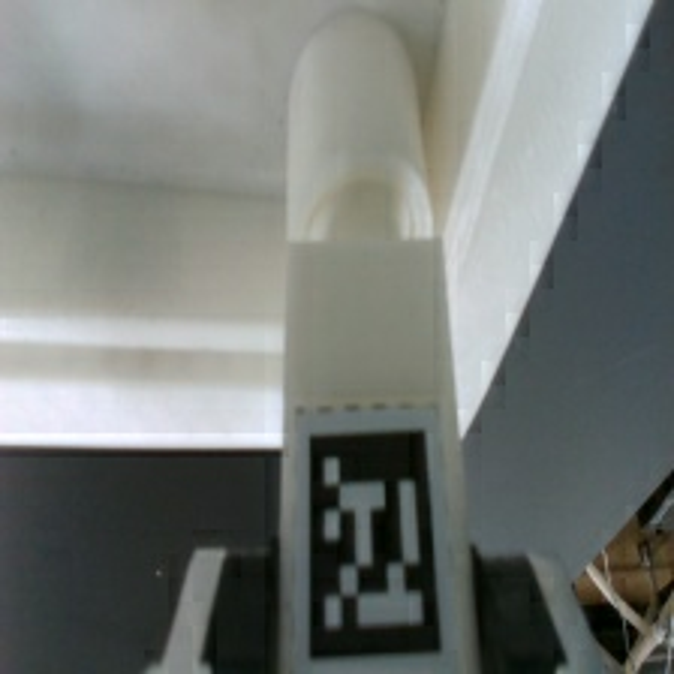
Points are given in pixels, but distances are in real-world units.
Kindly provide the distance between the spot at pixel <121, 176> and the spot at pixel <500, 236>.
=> 4.0 inches
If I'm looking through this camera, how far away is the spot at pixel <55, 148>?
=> 4.9 inches
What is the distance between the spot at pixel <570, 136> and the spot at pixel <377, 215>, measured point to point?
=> 1.7 inches
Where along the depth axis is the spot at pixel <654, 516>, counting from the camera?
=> 36.9 inches
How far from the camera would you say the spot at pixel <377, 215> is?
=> 3.6 inches
